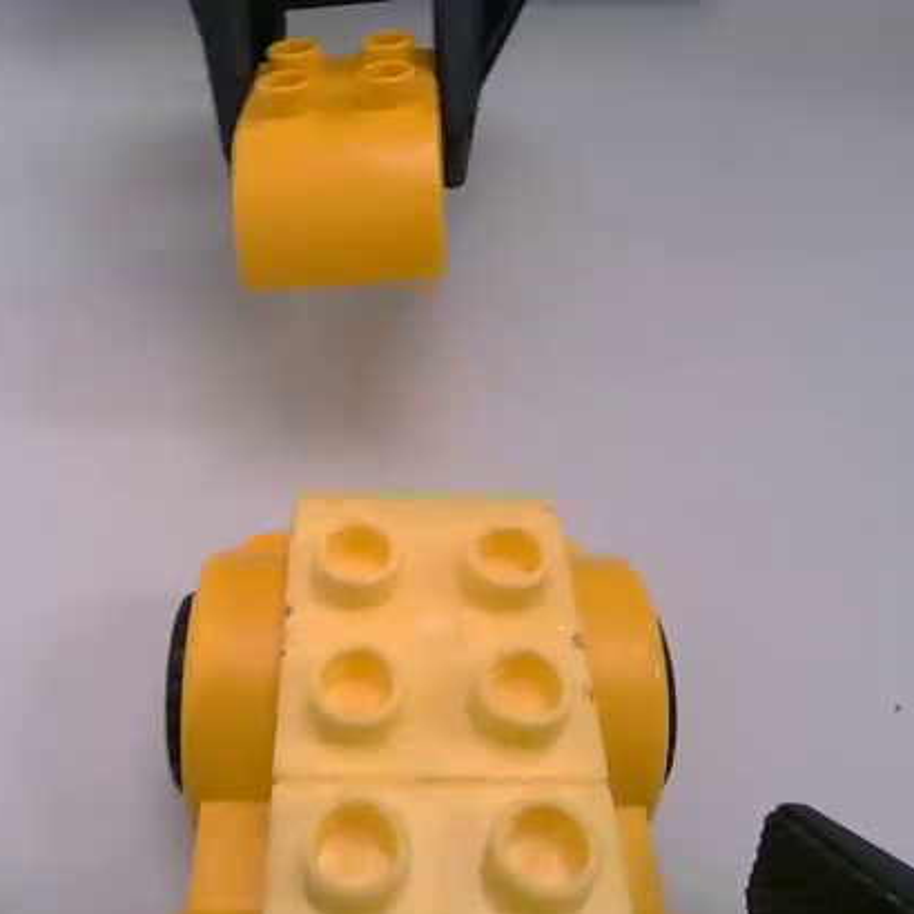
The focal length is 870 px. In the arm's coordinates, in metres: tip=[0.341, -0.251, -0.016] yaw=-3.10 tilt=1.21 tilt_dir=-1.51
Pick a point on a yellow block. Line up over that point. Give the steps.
Yellow block: at (335, 134)
Where the gripper would land: (366, 859)
Offset right in the picture ~ -0.002 m
Offset up in the picture ~ 0.096 m
Picture right, in the arm's axes = (cos(yaw), sin(yaw)) = (cos(-3.10), sin(-3.10)) = (-0.999, -0.042)
Picture up, in the arm's axes = (-sin(yaw), cos(yaw)) = (0.042, -0.999)
Move = offset right * picture right + offset up * picture up = -0.002 * (-0.999, -0.042) + 0.096 * (0.042, -0.999) = (0.006, -0.096) m
Goal = tip + move = (0.341, -0.251) + (0.006, -0.096) = (0.347, -0.347) m
Length of the move = sqrt(0.006**2 + (-0.096)**2) = 0.096 m
Lined up before the move (within 0.02 m)? 0.096 >= 0.02, so no
